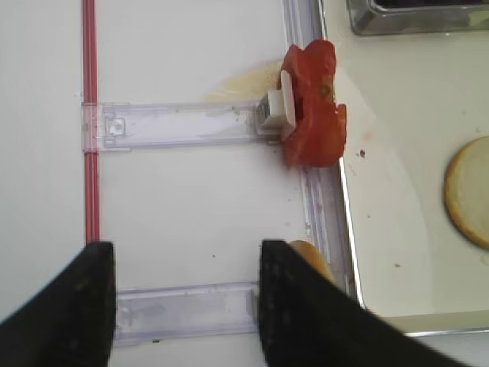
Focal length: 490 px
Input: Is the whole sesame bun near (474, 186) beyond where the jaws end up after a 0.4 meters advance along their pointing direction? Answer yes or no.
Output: no
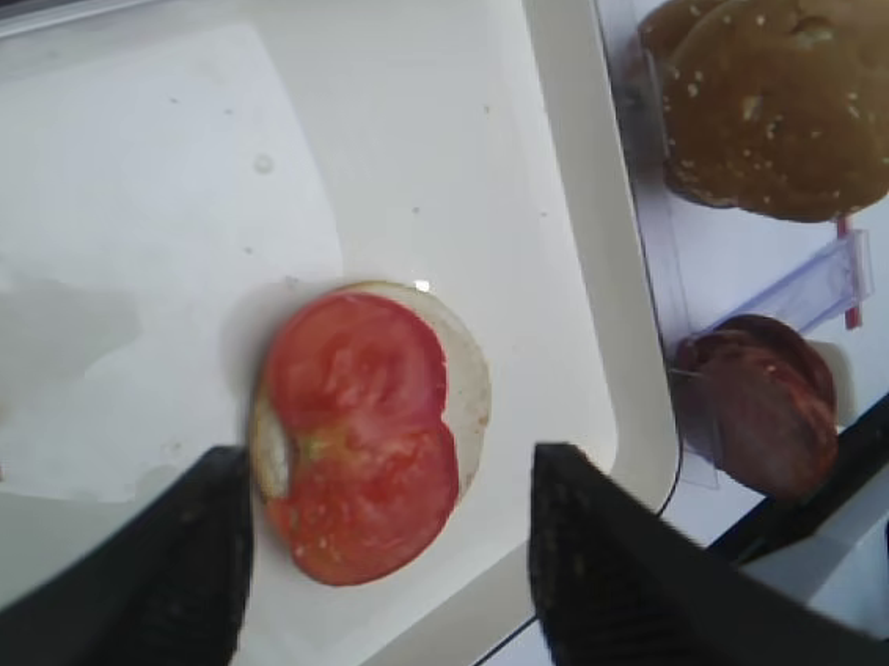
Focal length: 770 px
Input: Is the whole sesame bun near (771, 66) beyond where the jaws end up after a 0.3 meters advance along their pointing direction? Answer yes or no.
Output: no
